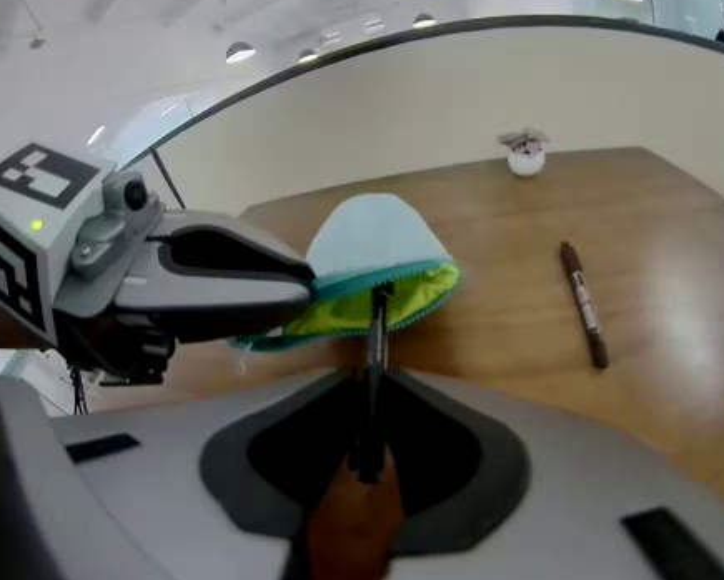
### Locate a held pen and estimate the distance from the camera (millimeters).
(375, 342), 132 mm

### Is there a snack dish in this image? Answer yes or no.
no

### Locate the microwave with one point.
This photo doesn't show any microwave.

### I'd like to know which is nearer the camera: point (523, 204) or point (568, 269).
The nearer one is point (568, 269).

